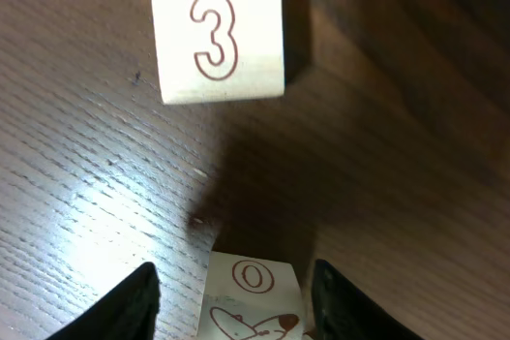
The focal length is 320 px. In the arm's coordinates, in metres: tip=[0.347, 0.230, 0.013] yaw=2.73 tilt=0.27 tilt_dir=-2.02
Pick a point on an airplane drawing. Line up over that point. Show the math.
Airplane drawing: at (246, 333)
Going straight down, the gripper lands at: (228, 284)
Gap right in the image ≈ 0.005 m
Gap up in the image ≈ -0.011 m
Image right, in the arm's axes = (cos(yaw), sin(yaw)) = (cos(2.73), sin(2.73)) = (-0.916, 0.400)
Image up, in the arm's axes = (-sin(yaw), cos(yaw)) = (-0.400, -0.916)
Move = gap right × image right + gap up × image up = 0.005 × (-0.916, 0.400) + (-0.011) × (-0.400, -0.916) = (0.000, 0.012) m
Target = tip + move = (0.347, 0.230) + (0.000, 0.012) = (0.347, 0.242) m
Length of the move = √(0.000² + 0.012²) = 0.012 m
Lined up already (within 0.02 m)? 0.012 < 0.02, so yes
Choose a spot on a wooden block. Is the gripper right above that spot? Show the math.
Wooden block: at (218, 35)
Going straight down, the gripper lands at: (228, 284)
Gap right in the image ≈ -0.003 m
Gap up in the image ≈ 0.070 m
Image right, in the arm's axes = (cos(yaw), sin(yaw)) = (cos(2.73), sin(2.73)) = (-0.916, 0.400)
Image up, in the arm's axes = (-sin(yaw), cos(yaw)) = (-0.400, -0.916)
Move = gap right × image right + gap up × image up = -0.003 × (-0.916, 0.400) + 0.070 × (-0.400, -0.916) = (-0.025, -0.065) m
Target = tip + move = (0.347, 0.230) + (-0.025, -0.065) = (0.322, 0.165) m
Length of the move = √((-0.025)² + (-0.065)²) = 0.070 m
Lined up (within 0.02 m)? 0.070 ≥ 0.02, so no
